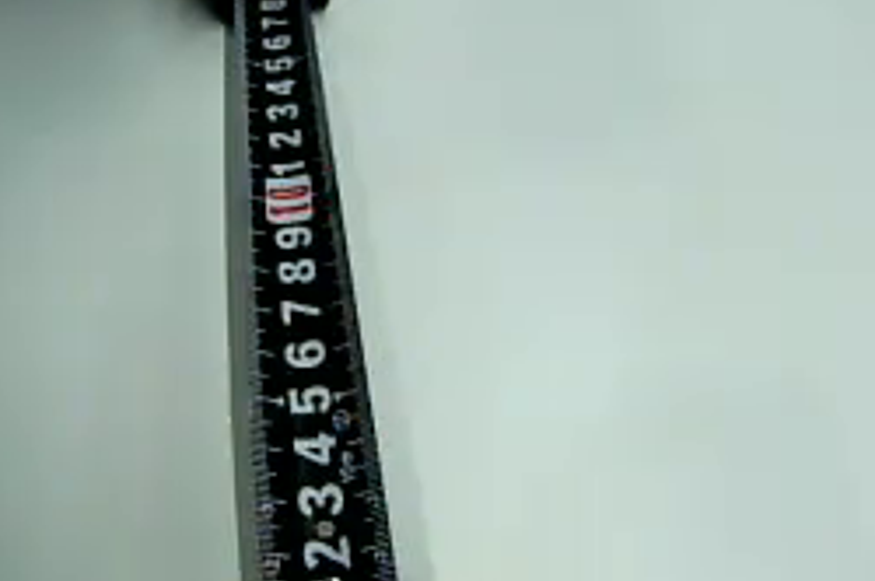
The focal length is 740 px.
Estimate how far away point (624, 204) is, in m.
0.18
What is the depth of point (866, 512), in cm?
12.7
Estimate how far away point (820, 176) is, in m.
0.18
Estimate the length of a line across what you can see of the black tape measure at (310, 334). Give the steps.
Physical size ≈ 2.3 cm
Opposite edges: (244, 344), (358, 328)
Size in the image = √((358 − 244)² + (344 − 328)²) = 115 px
